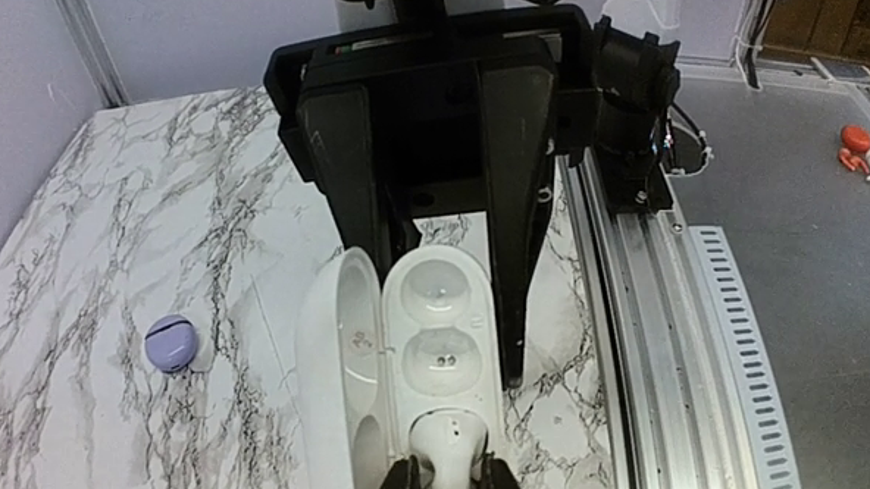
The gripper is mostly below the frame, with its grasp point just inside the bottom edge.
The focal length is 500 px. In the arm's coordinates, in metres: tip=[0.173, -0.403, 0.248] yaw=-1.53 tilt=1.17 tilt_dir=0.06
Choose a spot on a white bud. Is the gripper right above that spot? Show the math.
White bud: pixel (450, 460)
Spot straight below the gripper: (450, 481)
Gap right in the picture ≈ 0.000 m
Gap up in the picture ≈ 0.003 m
Picture right, in the arm's axes = (cos(yaw), sin(yaw)) = (cos(-1.53), sin(-1.53)) = (0.041, -0.999)
Picture up, in the arm's axes = (-sin(yaw), cos(yaw)) = (0.999, 0.041)
Move = gap right × picture right + gap up × picture up = 0.000 × (0.041, -0.999) + 0.003 × (0.999, 0.041) = (0.003, 0.000) m
Goal = tip + move = (0.173, -0.403) + (0.003, 0.000) = (0.176, -0.403) m
Length of the move = √(0.003² + 0.000²) = 0.003 m
Lined up (within 0.02 m)? 0.003 < 0.02, so yes
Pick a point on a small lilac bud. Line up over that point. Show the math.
Small lilac bud: pixel (169, 342)
Spot straight below the gripper: (450, 481)
Gap right in the picture ≈ -0.242 m
Gap up in the picture ≈ 0.148 m
Picture right, in the arm's axes = (cos(yaw), sin(yaw)) = (cos(-1.53), sin(-1.53)) = (0.041, -0.999)
Picture up, in the arm's axes = (-sin(yaw), cos(yaw)) = (0.999, 0.041)
Move = gap right × picture right + gap up × picture up = -0.242 × (0.041, -0.999) + 0.148 × (0.999, 0.041) = (0.138, 0.248) m
Goal = tip + move = (0.173, -0.403) + (0.138, 0.248) = (0.311, -0.155) m
Length of the move = √(0.138² + 0.248²) = 0.284 m
Lined up before moving (within 0.02 m)? 0.284 ≥ 0.02, so no
